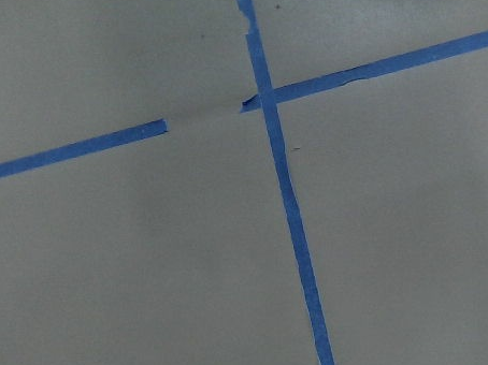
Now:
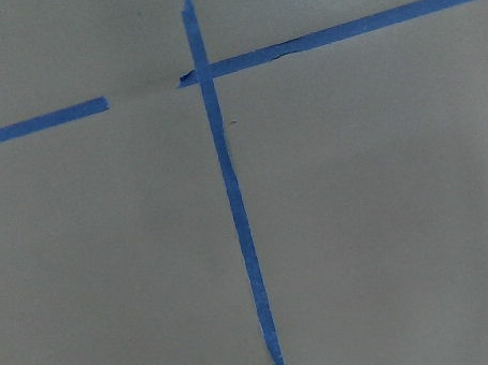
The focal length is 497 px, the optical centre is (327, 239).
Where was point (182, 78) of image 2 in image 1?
[244, 103]
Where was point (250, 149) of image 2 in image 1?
[313, 177]
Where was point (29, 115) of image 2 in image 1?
[85, 136]
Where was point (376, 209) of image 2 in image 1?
[442, 242]
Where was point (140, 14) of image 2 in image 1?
[203, 37]
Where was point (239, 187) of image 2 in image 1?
[300, 215]
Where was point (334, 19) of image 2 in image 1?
[404, 47]
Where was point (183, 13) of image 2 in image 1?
[247, 36]
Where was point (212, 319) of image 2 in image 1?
[268, 350]
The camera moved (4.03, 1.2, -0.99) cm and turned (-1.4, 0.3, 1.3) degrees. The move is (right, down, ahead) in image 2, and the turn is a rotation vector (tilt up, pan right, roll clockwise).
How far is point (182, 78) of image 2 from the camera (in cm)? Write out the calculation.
Same point in image 1: (244, 103)
Lens distortion: small
Without the rotation = (244, 103) rotated by (1.4, -0.3, -1.3) degrees = (238, 92)
Disparity in x = 238 - 182 = 56 px
Pixels from centre = 238 - 327 = -89 px
Depth = (focal length * move right - pixels from centre * move ahead) / disparity = (497 * 4.03 - (-89) * (-0.99)) / 56 = (2002.91 - 88.11) / 56 = 1914.8 / 56 = 34.2 cm
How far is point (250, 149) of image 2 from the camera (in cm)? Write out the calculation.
Same point in image 1: (313, 177)
Lens distortion: small
Without the rotation = (313, 177) rotated by (1.4, -0.3, -1.3) degrees = (309, 165)
Disparity in x = 309 - 250 = 59 px
Pixels from centre = 309 - 327 = -18 px
Depth = (focal length * move right - pixels from centre * move ahead) / disparity = (497 * 4.03 - (-18) * (-0.99)) / 59 = (2002.91 - 17.82) / 59 = 1985.09 / 59 = 33.6 cm
